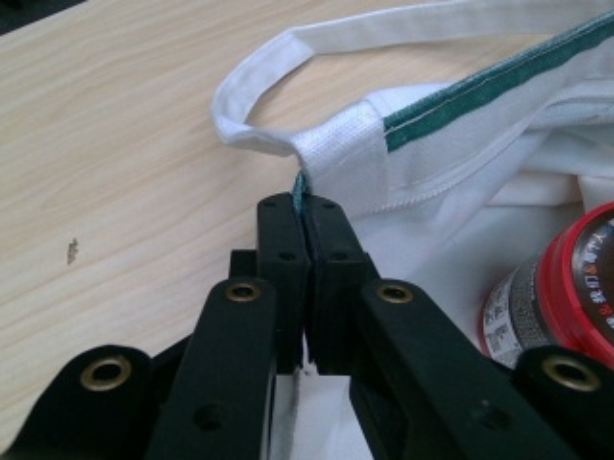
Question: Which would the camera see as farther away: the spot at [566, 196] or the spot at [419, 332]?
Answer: the spot at [566, 196]

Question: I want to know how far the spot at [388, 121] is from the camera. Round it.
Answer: 12 cm

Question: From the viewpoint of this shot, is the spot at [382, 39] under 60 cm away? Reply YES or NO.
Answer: YES

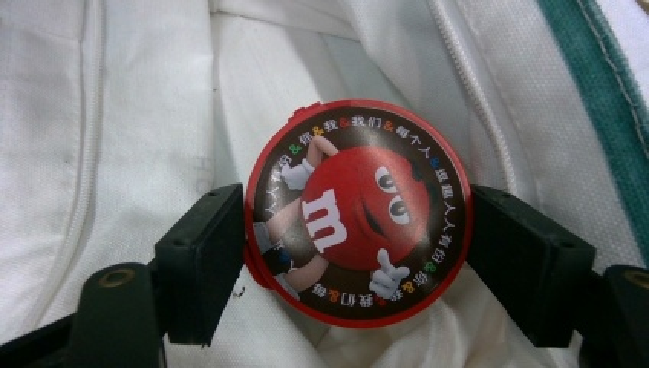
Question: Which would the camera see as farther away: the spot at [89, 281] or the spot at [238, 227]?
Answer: the spot at [238, 227]

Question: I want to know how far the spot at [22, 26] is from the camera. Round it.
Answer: 14 cm

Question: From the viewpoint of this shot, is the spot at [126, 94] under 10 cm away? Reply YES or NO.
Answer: NO

